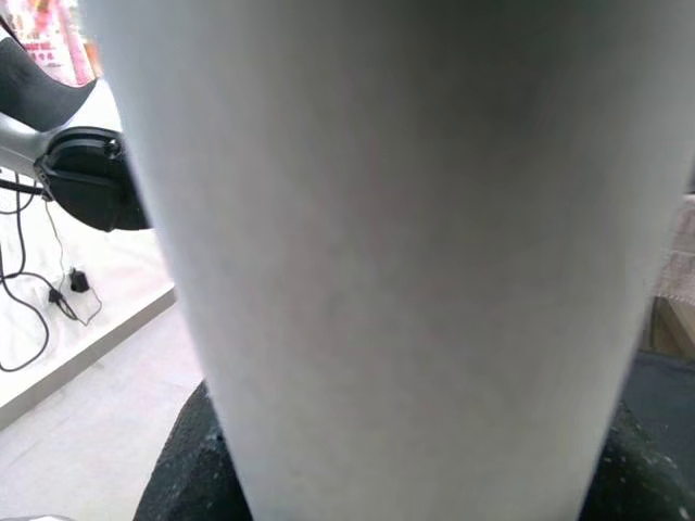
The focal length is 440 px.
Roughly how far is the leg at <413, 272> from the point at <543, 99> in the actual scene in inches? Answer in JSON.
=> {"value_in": 0.8}
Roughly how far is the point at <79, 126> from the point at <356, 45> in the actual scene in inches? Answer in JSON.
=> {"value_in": 12.2}
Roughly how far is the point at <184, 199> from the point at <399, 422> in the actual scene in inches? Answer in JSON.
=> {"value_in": 1.5}
